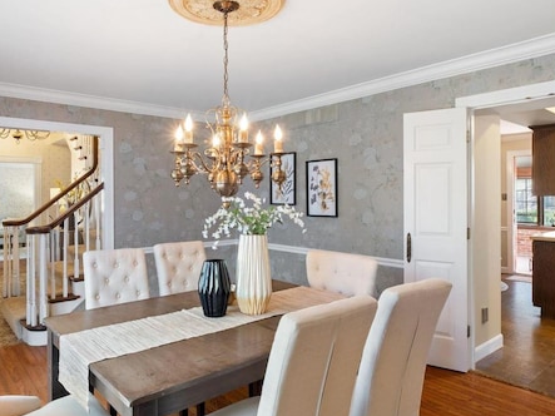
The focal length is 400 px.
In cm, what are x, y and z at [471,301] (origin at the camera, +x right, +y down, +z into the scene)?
(150, 73, 332)

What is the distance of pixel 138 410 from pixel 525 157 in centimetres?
817

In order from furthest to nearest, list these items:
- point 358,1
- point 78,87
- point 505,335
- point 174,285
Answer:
1. point 505,335
2. point 78,87
3. point 174,285
4. point 358,1

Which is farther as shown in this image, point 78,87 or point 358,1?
point 78,87

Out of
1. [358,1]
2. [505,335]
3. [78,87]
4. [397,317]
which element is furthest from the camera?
[505,335]

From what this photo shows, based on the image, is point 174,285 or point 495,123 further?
point 495,123

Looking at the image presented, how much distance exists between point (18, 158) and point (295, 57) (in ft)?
23.8

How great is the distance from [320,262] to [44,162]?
7.54m

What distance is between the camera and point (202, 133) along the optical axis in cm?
470

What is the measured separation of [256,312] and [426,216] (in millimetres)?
1881

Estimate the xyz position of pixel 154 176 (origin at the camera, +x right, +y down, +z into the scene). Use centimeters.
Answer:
(-136, -35, 429)

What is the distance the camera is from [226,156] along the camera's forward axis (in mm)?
2093

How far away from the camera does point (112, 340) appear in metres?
1.67

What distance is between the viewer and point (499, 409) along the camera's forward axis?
276cm

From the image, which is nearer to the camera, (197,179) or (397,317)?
(397,317)

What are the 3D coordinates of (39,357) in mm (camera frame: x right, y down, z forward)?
(-2088, 1314, 3268)

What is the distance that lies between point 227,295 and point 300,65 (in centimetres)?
198

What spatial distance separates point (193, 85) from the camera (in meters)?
3.58

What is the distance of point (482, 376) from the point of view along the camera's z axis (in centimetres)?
325

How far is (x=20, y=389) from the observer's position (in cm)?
272

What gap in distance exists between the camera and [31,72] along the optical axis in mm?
2990

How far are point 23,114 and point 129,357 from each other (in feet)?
9.72

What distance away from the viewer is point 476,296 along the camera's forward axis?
11.7 feet
